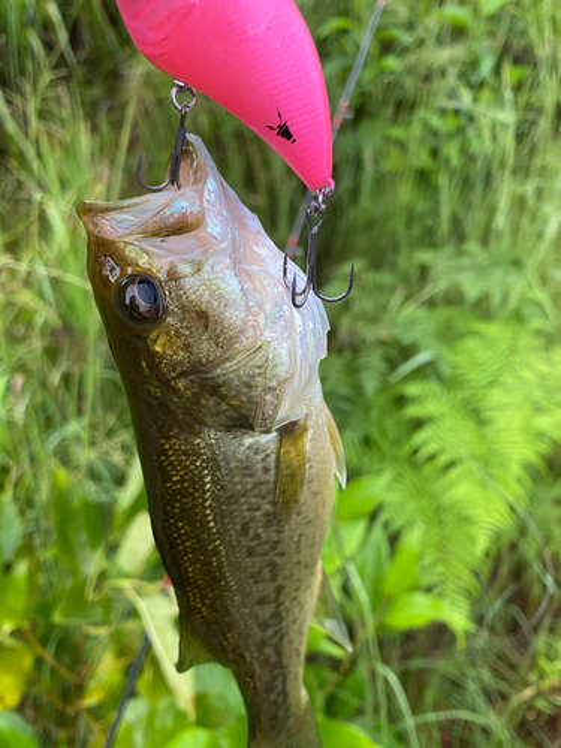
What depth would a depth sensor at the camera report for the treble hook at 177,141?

The depth is 14.5 cm.

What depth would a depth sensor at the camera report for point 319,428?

The depth is 18.3 cm.

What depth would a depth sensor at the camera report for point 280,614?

The depth is 20.0 cm.

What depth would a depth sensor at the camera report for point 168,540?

The depth is 18.3 cm.

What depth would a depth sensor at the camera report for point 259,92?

The depth is 11.9 cm.

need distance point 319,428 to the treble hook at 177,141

Best guess: 8.5 cm.

